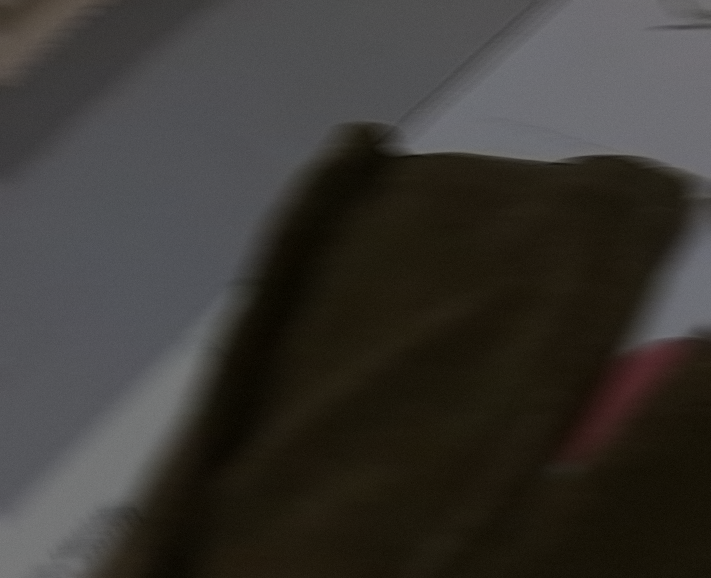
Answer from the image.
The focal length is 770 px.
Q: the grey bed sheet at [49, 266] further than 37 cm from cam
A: yes
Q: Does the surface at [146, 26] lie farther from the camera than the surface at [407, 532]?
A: yes
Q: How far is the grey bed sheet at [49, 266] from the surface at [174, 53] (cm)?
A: about 35.7 cm
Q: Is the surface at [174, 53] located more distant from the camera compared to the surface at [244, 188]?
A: yes
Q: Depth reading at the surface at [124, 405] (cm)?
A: about 45.2 cm
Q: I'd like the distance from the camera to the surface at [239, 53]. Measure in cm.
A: about 76.9 cm
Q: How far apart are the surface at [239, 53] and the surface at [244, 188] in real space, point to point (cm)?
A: about 26.7 cm
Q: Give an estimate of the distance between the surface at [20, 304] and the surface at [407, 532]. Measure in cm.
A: about 44.5 cm
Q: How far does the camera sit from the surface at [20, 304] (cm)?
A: about 61.2 cm
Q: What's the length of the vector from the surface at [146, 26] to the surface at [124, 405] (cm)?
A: about 72.9 cm
